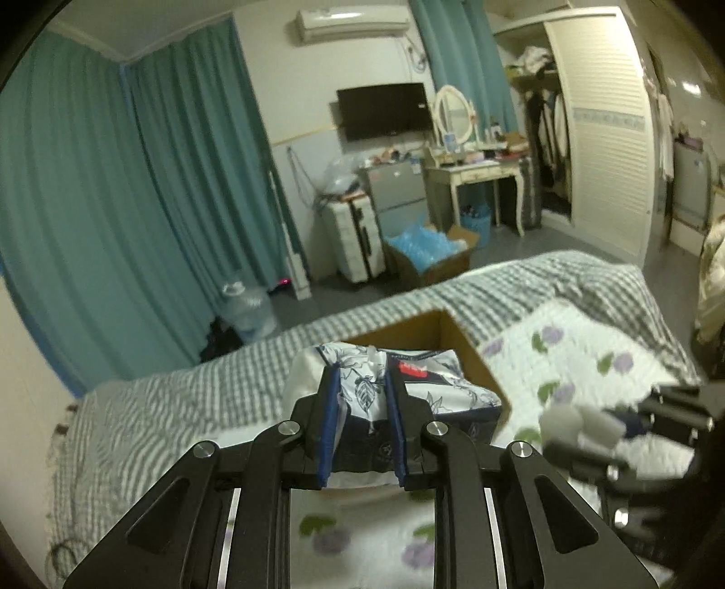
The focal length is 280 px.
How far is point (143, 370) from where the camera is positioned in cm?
100.0

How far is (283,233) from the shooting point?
200.6cm

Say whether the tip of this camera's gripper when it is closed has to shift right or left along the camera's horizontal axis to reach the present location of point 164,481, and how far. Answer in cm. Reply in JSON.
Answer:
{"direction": "left", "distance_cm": 5.1}

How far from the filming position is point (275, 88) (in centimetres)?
150.1

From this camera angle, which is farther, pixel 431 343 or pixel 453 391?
pixel 431 343

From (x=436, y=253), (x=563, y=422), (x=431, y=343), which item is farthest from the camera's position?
(x=436, y=253)

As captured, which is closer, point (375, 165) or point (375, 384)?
point (375, 384)

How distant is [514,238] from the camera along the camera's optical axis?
6.832 feet

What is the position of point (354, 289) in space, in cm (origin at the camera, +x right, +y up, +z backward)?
(-3.6, 11.2, -202.4)

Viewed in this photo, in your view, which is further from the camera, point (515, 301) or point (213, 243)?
point (213, 243)

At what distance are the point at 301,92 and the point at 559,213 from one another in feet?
8.101

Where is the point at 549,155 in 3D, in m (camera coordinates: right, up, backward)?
(1.748, 1.373, -1.859)

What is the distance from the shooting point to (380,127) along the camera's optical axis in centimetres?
177.8

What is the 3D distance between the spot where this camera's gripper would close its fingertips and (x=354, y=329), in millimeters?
390

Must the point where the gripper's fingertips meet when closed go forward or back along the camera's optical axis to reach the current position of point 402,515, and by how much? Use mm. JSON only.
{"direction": "forward", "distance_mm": 134}

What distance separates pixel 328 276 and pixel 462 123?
175.2 centimetres

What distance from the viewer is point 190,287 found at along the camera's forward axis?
1.823 m

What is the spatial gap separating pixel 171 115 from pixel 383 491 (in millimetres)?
2397

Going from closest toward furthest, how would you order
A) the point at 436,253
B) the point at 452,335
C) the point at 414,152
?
the point at 452,335 → the point at 436,253 → the point at 414,152

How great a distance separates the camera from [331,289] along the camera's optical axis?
208.9 centimetres

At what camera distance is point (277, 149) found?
1733 mm

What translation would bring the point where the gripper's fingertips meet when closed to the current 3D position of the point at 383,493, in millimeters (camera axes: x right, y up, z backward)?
(26, -175, -128)

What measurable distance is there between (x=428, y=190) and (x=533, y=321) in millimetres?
1874

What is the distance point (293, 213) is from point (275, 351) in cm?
167.8

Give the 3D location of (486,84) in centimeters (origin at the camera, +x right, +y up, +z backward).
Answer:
(113.6, 196.9, -172.8)

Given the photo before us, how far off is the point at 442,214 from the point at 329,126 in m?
1.118

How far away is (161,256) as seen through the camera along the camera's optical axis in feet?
4.856
